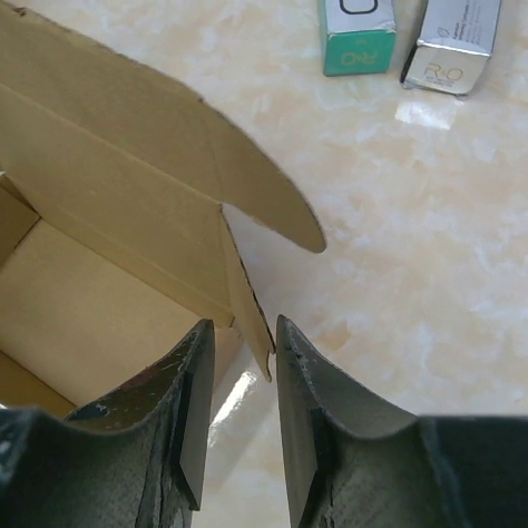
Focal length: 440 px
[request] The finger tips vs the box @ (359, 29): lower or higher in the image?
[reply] The finger tips are lower in the image.
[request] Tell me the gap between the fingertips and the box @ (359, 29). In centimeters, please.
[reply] Close to 24.2 centimetres.
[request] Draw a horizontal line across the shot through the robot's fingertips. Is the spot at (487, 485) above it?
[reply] No.
